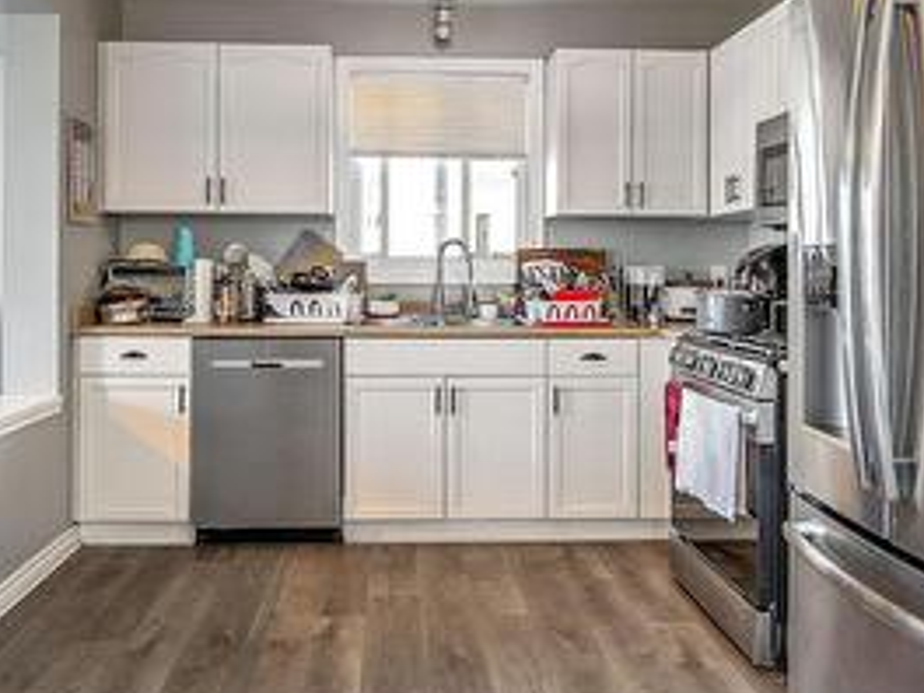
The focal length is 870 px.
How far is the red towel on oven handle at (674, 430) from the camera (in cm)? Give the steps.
Edge pixels: (674, 379), (669, 469)
Physical size: about 33.0 cm
Size in pixels = sqrt((674 - 669)^2 + (469 - 379)^2) = 90 px
Distance = focal length * physical size / size in pixels = 870 * 33.0 / 90 = 319.0 cm
